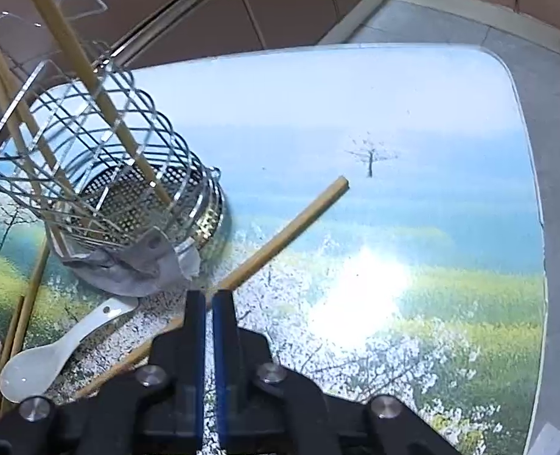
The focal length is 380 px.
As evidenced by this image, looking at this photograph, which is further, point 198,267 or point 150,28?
point 150,28

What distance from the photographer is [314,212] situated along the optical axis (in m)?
0.241

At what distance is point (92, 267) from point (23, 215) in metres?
0.174

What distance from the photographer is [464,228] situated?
0.209 meters

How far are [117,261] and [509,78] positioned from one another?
0.332 meters

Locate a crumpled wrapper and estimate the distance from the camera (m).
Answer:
(138, 266), 0.218 m

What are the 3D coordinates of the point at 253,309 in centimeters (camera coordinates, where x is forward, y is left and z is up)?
(22.1, 1.5, -4.9)

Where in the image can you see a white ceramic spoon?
[53,357]

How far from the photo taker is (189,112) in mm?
326

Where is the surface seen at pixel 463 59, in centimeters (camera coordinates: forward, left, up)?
(26.9, -16.4, 13.6)

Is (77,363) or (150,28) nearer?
(77,363)

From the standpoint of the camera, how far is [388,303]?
0.664ft

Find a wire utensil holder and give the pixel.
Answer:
[95, 155]

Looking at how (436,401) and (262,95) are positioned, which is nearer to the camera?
(436,401)

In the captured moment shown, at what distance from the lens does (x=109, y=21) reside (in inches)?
19.25

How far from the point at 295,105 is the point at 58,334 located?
0.265m

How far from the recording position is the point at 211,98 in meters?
0.326

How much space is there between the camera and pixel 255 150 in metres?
0.281

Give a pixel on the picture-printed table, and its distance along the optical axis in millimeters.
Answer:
(423, 217), 220 millimeters

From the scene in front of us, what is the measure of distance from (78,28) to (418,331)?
0.590m

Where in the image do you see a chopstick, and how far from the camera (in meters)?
(285, 234), 0.237 meters

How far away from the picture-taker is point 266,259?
0.234m
